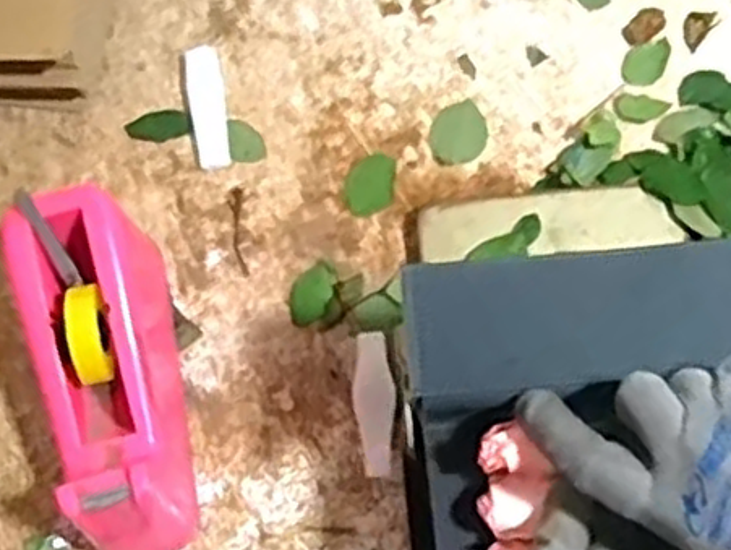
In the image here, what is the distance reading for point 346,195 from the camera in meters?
0.692

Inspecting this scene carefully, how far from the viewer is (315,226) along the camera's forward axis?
0.683m

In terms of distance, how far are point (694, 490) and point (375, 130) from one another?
0.376 m

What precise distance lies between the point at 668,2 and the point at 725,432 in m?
0.430

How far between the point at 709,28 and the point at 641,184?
15.0 cm

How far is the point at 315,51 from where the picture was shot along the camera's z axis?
0.727 meters

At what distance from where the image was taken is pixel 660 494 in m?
0.416

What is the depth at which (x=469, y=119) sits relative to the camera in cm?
71.0

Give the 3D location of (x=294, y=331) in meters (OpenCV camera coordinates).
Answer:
(-0.046, 0.035, 0.661)

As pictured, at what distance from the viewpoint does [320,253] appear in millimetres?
676

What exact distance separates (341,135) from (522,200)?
13.5 cm

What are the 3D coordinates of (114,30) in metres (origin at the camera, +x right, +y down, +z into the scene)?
(-0.185, -0.181, 0.734)

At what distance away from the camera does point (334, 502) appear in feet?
2.052

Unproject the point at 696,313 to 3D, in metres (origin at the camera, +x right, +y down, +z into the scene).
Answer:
(0.154, 0.017, 0.481)

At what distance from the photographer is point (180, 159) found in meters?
0.700

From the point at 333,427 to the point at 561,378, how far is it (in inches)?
7.99

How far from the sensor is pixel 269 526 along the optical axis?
622 millimetres

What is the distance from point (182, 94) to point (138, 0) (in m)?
0.091
